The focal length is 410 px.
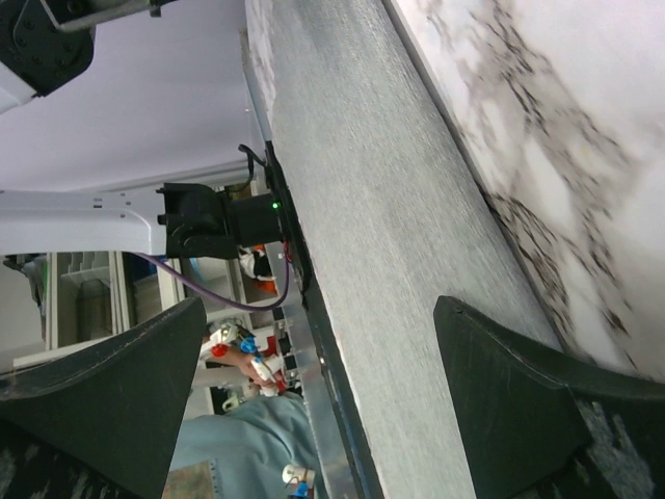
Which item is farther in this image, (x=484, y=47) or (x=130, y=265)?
(x=130, y=265)

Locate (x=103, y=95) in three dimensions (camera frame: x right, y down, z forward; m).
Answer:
(-0.355, -0.239, 0.617)

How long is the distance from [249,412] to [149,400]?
116.8 centimetres

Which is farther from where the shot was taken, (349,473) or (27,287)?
(27,287)

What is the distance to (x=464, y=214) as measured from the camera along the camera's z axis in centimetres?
12.5

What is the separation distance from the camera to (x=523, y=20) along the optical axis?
88 mm

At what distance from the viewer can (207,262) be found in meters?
2.309

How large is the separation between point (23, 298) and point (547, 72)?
290.1 cm

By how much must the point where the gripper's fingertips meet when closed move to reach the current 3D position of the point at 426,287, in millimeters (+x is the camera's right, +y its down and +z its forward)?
(43, -5, 15)

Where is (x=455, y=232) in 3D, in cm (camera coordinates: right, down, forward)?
(3.9, -0.6, 13.2)

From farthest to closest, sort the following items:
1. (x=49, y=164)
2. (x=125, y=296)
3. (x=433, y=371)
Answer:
1. (x=125, y=296)
2. (x=49, y=164)
3. (x=433, y=371)

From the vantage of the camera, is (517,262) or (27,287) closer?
(517,262)

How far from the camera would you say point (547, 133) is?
8.8 centimetres

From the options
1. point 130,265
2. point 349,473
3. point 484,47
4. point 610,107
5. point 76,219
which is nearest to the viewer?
point 610,107

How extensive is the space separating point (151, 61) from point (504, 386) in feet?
2.179

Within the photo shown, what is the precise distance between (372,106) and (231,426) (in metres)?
1.146

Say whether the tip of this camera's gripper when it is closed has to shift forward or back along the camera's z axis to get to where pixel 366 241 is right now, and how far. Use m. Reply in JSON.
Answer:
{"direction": "forward", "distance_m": 0.081}

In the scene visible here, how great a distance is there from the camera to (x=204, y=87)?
0.661 m

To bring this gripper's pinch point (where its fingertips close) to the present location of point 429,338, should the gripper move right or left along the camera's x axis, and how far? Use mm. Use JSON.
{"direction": "right", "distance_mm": 46}

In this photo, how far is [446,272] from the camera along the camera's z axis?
144 mm

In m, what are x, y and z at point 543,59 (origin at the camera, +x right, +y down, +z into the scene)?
(0.044, -0.040, 0.084)

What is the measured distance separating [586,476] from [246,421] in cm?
121.3

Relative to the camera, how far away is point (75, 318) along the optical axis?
2.262 m

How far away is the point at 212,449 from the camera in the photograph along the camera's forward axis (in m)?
1.088

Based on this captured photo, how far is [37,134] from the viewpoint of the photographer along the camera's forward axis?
644 millimetres

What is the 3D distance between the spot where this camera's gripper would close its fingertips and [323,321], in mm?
291

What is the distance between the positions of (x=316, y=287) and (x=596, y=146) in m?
0.370
